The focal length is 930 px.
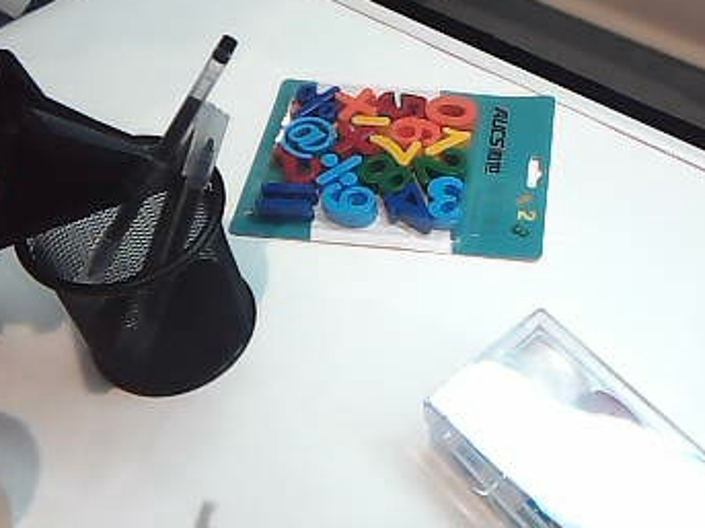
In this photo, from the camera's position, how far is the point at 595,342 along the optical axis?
0.475 m

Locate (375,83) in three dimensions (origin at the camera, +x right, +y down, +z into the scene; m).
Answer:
(0.014, -0.118, 0.606)

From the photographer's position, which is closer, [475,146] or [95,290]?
[95,290]

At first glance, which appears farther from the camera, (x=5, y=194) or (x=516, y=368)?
(x=516, y=368)

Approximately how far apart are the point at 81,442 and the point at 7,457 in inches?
1.33

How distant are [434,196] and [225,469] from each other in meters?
0.184

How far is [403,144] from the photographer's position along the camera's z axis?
1.815 ft

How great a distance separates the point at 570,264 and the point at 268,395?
0.574ft

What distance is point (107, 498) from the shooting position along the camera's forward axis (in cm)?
45.6

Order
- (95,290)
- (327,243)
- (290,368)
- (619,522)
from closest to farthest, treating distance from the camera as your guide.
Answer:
(619,522), (95,290), (290,368), (327,243)

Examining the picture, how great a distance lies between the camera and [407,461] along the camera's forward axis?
449 millimetres

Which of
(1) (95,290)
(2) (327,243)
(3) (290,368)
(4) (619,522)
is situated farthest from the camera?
(2) (327,243)

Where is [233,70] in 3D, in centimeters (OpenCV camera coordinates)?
(-7.9, -12.8, 62.5)

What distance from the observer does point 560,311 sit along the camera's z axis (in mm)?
488

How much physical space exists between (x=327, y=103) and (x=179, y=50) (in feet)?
0.416

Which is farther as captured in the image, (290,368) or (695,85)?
(695,85)

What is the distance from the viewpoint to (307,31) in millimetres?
643

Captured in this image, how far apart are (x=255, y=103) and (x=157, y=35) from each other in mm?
103

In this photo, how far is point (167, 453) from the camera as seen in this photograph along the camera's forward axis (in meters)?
0.466

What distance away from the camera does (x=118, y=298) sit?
0.414 m

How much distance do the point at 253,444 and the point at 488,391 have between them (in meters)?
0.119

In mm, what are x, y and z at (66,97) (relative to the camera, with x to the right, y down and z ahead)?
(-183, -108, 624)

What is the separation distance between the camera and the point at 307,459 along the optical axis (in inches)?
17.93
